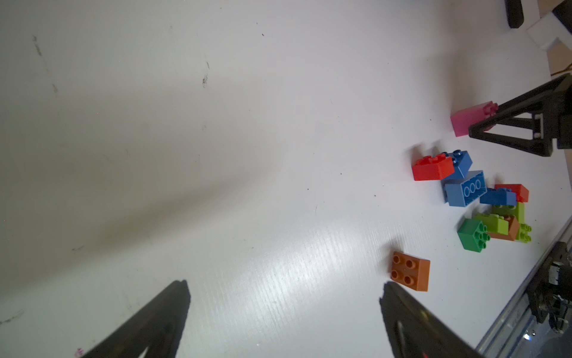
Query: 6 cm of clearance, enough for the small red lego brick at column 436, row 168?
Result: Yes
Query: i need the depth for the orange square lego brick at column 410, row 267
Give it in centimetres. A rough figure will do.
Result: 23
